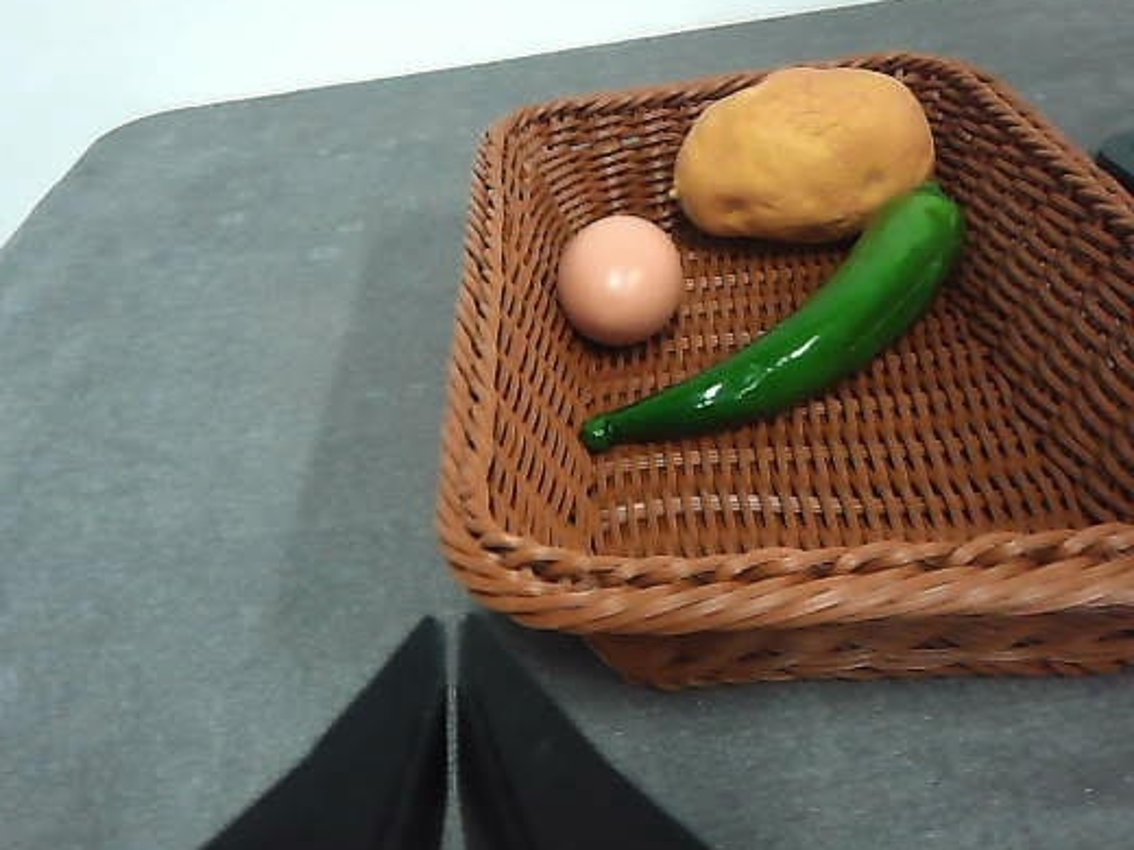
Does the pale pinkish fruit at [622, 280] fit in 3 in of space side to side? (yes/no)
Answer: Yes
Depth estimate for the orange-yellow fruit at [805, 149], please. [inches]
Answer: 13.9
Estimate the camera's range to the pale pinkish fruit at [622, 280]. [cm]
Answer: 33.0
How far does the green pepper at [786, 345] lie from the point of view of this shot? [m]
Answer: 0.302
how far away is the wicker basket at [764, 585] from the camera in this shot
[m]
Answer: 0.194
